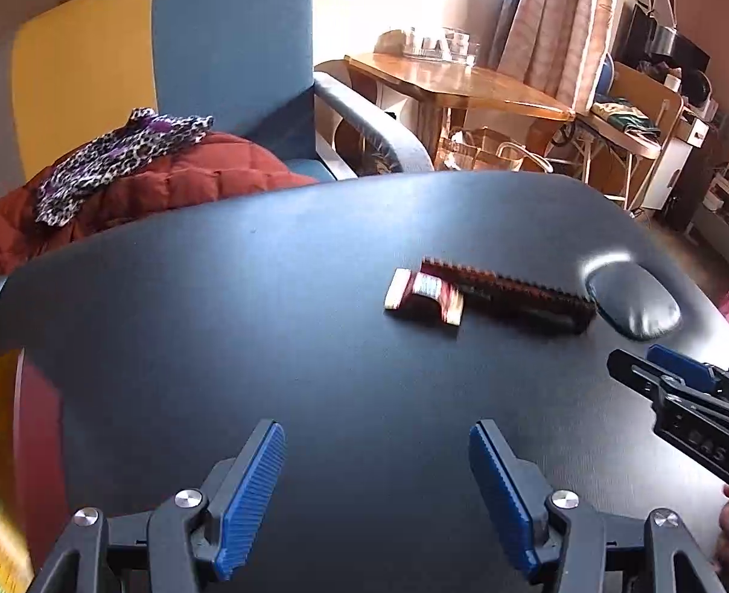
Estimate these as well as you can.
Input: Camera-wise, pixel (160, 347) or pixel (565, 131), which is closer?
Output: pixel (160, 347)
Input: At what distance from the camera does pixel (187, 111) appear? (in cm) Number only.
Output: 71.5
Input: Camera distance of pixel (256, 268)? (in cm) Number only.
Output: 31.5
